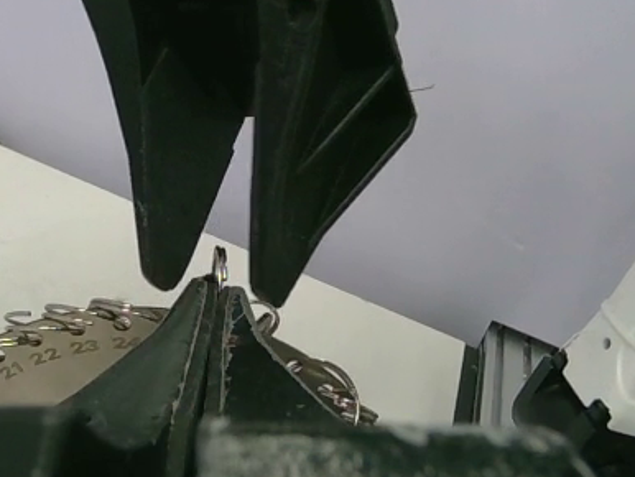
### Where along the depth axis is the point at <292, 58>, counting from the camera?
16.5 cm

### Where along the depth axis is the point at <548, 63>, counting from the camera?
64.5 cm

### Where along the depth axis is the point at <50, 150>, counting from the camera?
83.4 cm

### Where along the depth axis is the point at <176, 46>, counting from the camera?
19.4 cm

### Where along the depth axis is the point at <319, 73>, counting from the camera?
17.9 cm

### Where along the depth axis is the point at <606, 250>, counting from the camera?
69.8 cm

